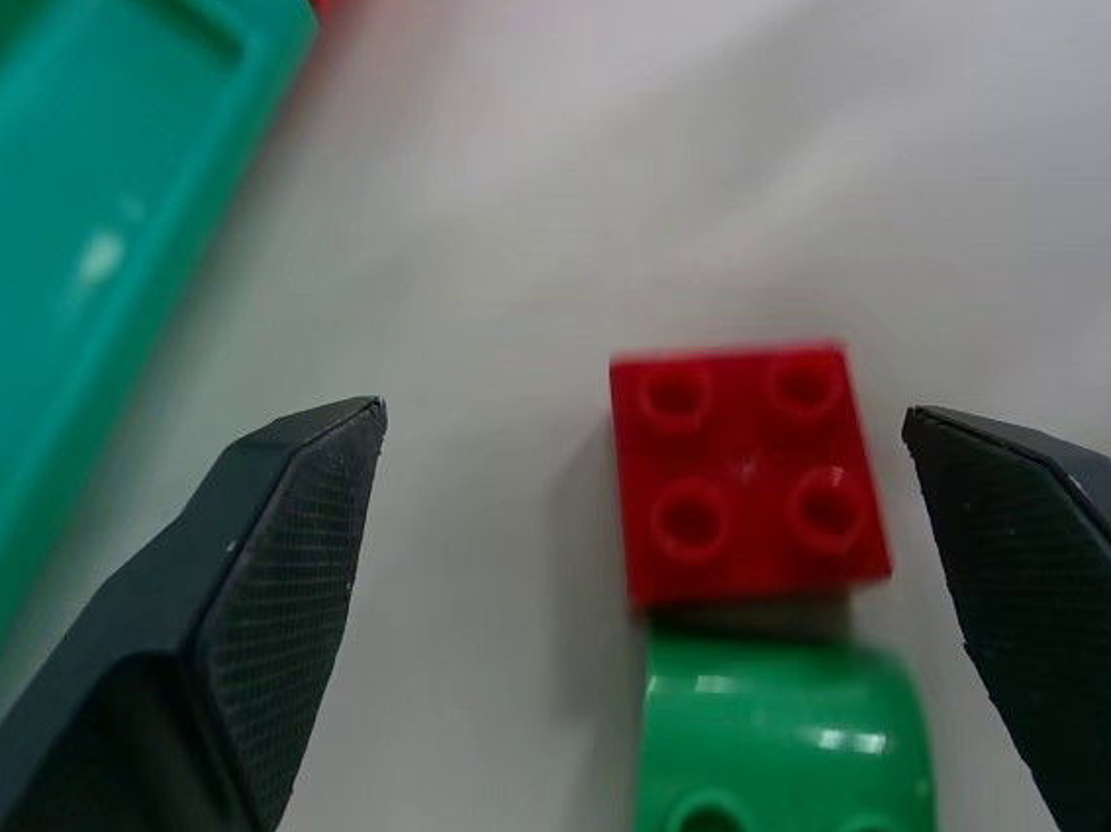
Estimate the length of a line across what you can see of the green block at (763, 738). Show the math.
True size ≈ 3.3 cm
Endpoints: (641, 738), (927, 738)
Apparent size = 927 - 641 = 286 px
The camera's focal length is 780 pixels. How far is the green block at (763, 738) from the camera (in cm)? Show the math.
Depth = focal length · true size / apparent size = 780 · 3.3 / 286 = 9.0 cm
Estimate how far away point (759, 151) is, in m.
0.14
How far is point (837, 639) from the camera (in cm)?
10.2
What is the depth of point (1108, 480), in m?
0.07
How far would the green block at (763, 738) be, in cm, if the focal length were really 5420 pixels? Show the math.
Depth = focal length · true size / apparent size = 5420 · 3.3 / 286 = 62.5 cm
